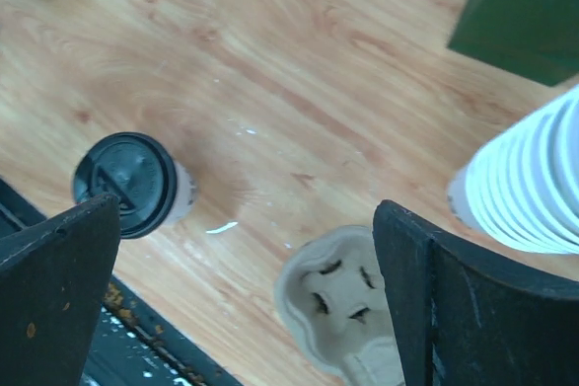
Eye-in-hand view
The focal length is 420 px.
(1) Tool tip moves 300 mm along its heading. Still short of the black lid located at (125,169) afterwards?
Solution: no
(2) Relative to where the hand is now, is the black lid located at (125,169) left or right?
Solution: left
